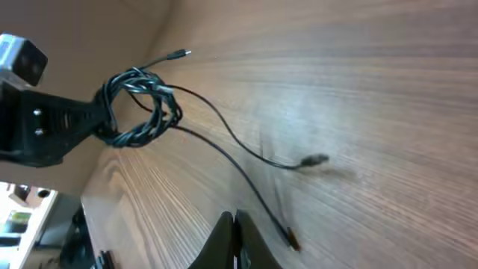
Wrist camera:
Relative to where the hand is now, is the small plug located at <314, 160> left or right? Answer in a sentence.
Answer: To reach the small plug located at <314, 160>, the hand has to go right.
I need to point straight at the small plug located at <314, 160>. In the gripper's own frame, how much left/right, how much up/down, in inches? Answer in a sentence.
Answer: Aligning the claw with the small plug located at <314, 160> in the tool frame takes 3.4 inches to the right and 2.7 inches down.
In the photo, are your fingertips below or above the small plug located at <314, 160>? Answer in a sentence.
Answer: The fingertips appear below the small plug located at <314, 160> in the photo.
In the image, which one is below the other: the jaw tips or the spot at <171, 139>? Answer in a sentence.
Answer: In the image, the jaw tips are below the spot at <171, 139>.
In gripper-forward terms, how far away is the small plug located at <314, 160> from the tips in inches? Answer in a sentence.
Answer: In the gripper's forward direction, the gap from the tips to the small plug located at <314, 160> measures 6.5 inches.
